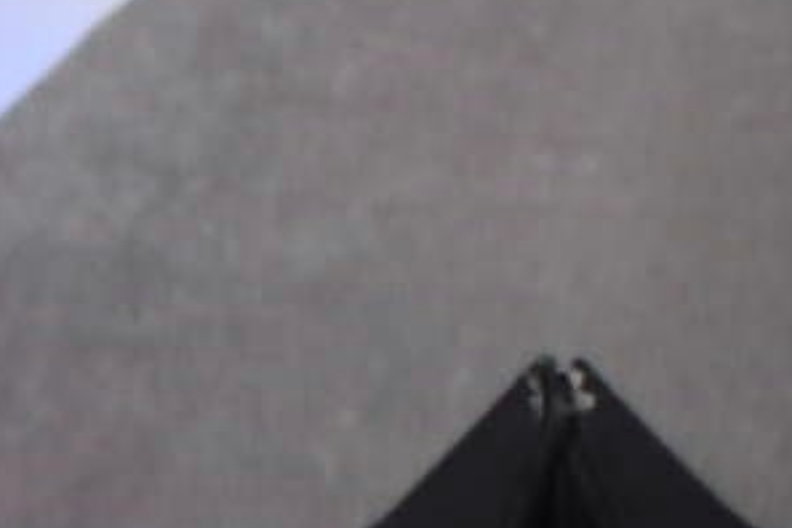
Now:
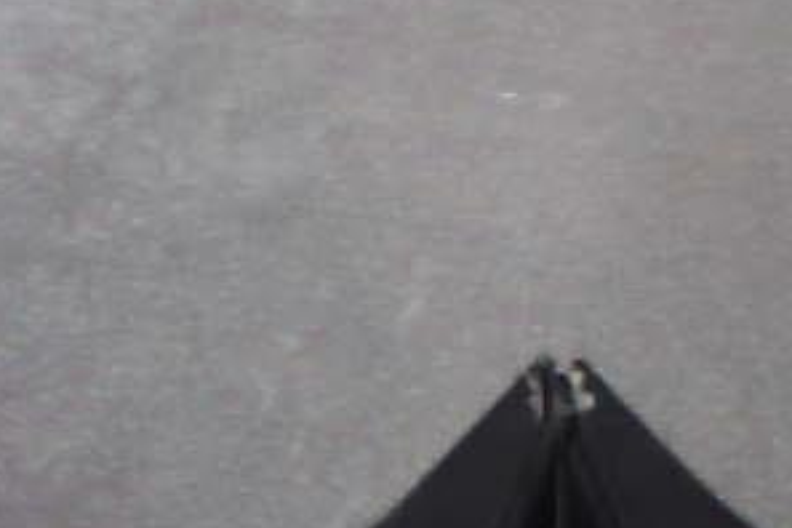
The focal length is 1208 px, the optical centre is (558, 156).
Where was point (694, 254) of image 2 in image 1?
[730, 308]
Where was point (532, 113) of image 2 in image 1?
[566, 177]
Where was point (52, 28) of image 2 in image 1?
[109, 123]
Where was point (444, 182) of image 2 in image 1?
[485, 251]
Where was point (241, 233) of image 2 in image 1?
[296, 313]
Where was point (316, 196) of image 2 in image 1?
[364, 272]
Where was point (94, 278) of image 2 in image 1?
[161, 366]
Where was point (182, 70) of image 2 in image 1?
[233, 157]
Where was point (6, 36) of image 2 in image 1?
[67, 134]
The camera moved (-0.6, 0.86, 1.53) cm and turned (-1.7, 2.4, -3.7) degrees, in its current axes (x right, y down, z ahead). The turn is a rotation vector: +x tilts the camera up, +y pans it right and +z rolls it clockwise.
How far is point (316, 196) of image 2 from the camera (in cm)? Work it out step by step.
In image 1: (364, 272)
Lens distortion: small
Corrected for the turn = (364, 272) rotated by (1.7, -2.4, 3.7) degrees = (306, 222)
Shift in y = 222 - 196 = 26 px
Pixels from centre = 222 - 156 = 66 px
Depth = (focal length · move down - pixels from centre · move ahead) / shift = (1208 · 0.86 - 66 · 1.53) / 26 = (1038.88 - 100.98) / 26 = 937.9 / 26 = 36.1 cm
